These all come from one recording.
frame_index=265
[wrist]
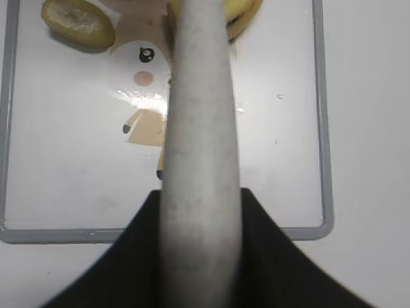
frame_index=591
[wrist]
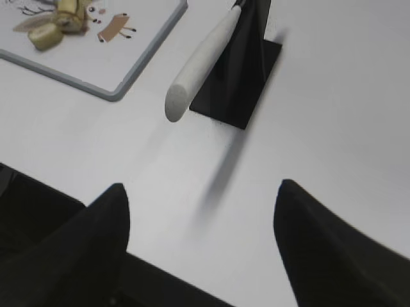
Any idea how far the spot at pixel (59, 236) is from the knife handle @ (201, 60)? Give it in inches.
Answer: 8
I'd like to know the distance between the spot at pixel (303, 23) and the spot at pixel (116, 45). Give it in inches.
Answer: 11
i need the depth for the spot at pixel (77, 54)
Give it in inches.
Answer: 18
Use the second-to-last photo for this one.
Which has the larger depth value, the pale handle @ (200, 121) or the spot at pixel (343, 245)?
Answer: spot at pixel (343, 245)
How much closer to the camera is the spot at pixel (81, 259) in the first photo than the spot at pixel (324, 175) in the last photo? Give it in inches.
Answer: 4
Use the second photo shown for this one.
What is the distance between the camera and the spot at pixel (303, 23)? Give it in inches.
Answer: 19
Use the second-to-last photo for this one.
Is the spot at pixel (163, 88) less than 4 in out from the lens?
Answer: No
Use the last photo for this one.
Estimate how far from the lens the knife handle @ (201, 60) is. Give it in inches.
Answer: 10
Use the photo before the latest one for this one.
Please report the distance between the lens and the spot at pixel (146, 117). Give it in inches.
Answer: 11
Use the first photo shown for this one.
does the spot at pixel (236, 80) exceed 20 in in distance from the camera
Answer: No
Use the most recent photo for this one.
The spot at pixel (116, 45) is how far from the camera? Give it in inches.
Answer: 18
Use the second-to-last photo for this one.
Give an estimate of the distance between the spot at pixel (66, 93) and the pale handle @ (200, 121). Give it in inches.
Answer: 8
